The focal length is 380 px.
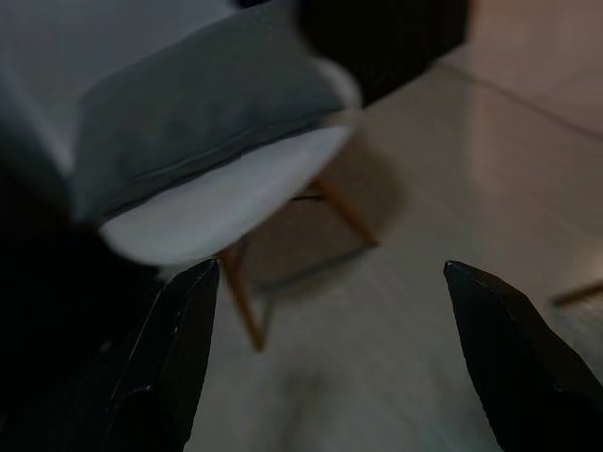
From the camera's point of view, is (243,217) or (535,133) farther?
(535,133)

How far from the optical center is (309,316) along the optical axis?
2.755 feet

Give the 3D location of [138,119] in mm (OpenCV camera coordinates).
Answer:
(-225, -141, 522)

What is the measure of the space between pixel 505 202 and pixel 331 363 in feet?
1.720

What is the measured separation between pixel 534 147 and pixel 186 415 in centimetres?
103.7

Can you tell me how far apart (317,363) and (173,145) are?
53.2 centimetres

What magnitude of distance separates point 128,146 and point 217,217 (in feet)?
0.552

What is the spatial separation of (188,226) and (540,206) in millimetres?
754

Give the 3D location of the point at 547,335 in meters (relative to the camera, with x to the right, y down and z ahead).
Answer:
(0.048, 0.022, 0.073)

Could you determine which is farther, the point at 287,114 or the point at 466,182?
the point at 466,182

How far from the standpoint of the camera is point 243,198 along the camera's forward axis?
47.0cm

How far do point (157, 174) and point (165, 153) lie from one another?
30 millimetres

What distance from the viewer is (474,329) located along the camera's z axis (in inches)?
3.65

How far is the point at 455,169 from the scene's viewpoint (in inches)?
36.87

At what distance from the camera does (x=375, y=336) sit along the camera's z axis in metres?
0.790

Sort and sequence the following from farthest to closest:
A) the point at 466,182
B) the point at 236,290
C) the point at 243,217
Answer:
the point at 466,182
the point at 236,290
the point at 243,217

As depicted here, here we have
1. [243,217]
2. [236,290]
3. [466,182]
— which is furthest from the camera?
[466,182]

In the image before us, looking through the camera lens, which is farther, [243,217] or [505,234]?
[505,234]

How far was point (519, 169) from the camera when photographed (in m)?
0.888

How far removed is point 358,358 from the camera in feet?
2.558

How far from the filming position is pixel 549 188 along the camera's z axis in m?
0.846

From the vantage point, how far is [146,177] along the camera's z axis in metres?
0.504

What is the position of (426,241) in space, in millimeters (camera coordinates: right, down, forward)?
(279, 45, 855)
